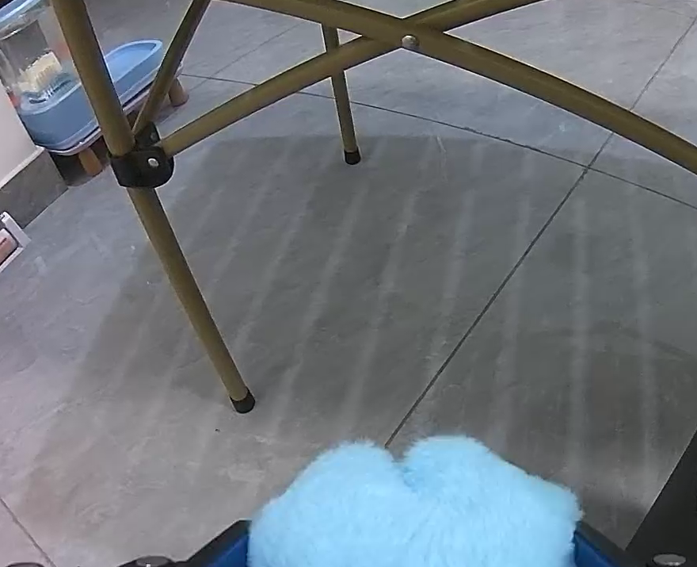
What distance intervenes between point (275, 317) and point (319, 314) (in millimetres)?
53

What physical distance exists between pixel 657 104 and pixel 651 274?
0.443 metres

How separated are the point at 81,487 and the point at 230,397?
7.97 inches

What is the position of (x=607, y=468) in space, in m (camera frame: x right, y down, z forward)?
(0.238, 0.166, 0.490)

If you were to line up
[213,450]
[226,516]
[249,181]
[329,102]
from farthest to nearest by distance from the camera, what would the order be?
[329,102], [249,181], [213,450], [226,516]

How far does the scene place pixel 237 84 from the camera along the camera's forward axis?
1.157 metres

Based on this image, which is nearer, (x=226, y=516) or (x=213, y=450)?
(x=226, y=516)

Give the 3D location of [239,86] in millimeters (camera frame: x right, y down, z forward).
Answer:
(-225, -405, 1148)

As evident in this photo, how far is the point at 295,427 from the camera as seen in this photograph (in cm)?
58.2

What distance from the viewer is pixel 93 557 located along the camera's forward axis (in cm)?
51.7

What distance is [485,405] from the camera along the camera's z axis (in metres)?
0.560

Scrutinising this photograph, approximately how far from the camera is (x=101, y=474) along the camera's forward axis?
0.583m

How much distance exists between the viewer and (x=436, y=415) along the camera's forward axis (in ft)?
1.845

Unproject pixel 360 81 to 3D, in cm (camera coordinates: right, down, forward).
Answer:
(1.6, -38.0, 106.6)

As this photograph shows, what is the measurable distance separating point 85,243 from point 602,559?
3.021 feet

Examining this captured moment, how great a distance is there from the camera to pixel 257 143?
0.967 metres

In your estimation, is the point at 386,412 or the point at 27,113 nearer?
the point at 386,412

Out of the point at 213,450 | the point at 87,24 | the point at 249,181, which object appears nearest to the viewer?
the point at 87,24

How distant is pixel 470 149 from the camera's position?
857 millimetres

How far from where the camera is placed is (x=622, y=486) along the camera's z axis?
474mm

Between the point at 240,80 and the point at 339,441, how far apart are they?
0.863 meters

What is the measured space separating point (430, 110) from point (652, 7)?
0.789 metres

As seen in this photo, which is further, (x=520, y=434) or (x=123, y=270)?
(x=123, y=270)
